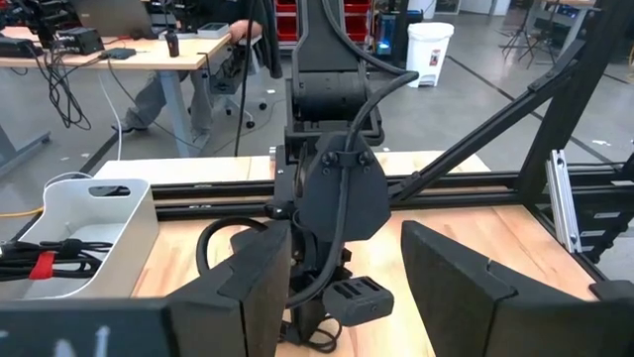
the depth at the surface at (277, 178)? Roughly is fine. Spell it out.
Twenty-two inches.
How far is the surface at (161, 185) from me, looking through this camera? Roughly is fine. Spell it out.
Twenty-one inches.
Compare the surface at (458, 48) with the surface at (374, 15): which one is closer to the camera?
The surface at (374, 15).
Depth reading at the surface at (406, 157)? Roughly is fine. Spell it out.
Twenty-six inches.
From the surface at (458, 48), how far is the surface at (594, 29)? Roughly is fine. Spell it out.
One hundred eighty-six inches.
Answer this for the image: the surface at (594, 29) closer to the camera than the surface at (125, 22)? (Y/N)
Y.
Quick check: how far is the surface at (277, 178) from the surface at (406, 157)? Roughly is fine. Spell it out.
Eleven inches.
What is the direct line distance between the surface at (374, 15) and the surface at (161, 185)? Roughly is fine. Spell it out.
One hundred forty-five inches.
